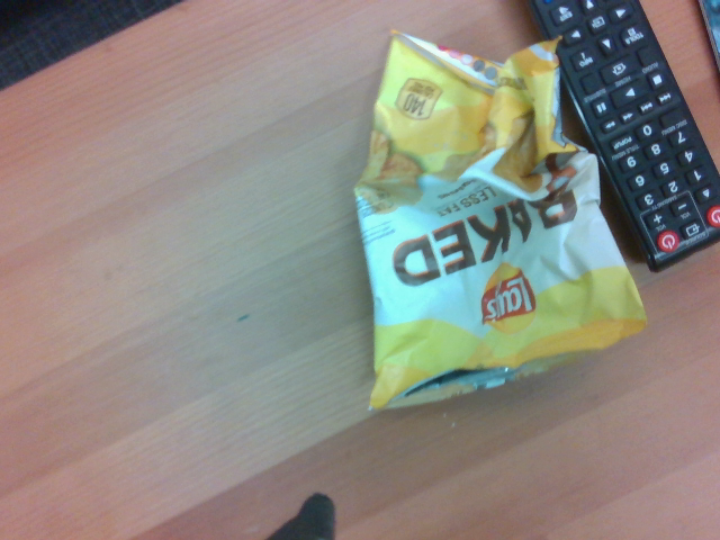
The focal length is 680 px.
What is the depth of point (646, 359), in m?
0.315
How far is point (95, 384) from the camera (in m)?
0.313
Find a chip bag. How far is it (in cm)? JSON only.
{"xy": [501, 278], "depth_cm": 28.2}
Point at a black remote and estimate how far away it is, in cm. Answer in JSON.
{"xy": [621, 83], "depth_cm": 29.4}
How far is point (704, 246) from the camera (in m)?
0.295
